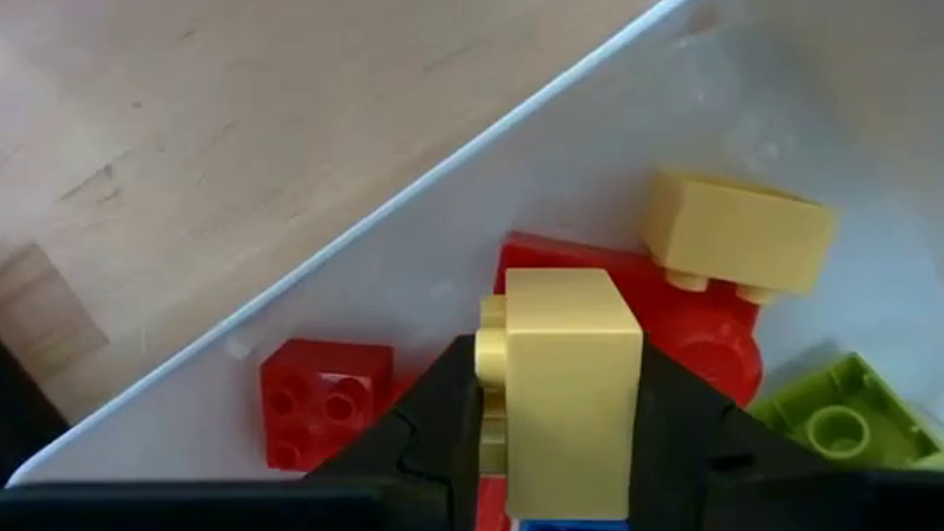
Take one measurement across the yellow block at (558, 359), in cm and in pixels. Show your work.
Real size: about 4.7 cm
Opposite edges: (558, 268), (558, 519)
Size in pixels = 519 - 268 = 251 px
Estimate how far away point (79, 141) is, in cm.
16.9
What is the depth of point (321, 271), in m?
0.16
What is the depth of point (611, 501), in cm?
8.9
